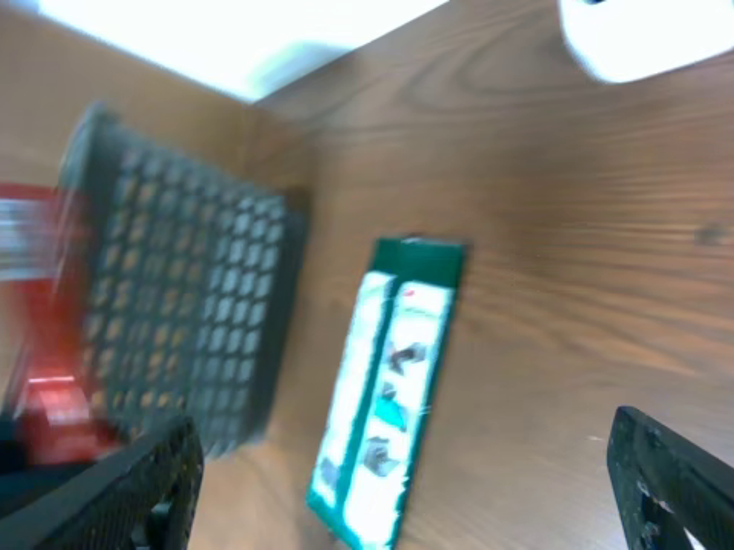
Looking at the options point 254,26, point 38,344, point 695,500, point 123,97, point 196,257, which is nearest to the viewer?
point 695,500

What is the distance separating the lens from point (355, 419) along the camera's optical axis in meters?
0.50

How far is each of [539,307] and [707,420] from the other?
0.13 metres

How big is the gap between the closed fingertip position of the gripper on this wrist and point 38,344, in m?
0.17

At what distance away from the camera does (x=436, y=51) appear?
0.54 meters

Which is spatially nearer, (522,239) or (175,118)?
(522,239)

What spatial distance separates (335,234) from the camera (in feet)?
2.06

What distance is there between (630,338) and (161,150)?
498mm

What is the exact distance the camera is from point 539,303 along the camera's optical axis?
369mm

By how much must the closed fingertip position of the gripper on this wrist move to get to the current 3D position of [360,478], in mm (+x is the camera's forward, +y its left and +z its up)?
(381, 11, -161)

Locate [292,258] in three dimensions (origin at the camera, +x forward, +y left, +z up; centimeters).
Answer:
(66.9, 9.7, 2.1)

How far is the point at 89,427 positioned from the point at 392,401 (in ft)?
0.95

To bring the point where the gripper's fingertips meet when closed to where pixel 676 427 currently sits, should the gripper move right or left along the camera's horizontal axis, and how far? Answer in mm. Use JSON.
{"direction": "right", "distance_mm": 175}

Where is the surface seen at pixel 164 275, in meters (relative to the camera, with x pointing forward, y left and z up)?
(0.560, 0.222, -0.001)

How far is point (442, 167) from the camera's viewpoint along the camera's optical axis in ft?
1.61

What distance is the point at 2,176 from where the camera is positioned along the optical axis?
76.5cm

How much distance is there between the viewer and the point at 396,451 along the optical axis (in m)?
0.45

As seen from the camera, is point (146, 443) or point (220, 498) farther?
point (220, 498)

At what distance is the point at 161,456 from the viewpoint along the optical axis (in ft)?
0.29

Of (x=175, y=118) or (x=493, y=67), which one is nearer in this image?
(x=493, y=67)

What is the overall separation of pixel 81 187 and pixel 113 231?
0.168 feet

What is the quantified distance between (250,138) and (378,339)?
610 millimetres

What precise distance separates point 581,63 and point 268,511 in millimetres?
602

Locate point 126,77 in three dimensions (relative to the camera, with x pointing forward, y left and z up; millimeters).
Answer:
(855, 404, 334)

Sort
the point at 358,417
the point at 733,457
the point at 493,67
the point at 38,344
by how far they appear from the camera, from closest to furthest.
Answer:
the point at 38,344 → the point at 733,457 → the point at 493,67 → the point at 358,417

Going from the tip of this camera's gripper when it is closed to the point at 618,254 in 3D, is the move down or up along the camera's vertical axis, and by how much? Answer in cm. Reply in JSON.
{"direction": "up", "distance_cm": 4.8}

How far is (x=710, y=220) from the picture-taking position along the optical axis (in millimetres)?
283
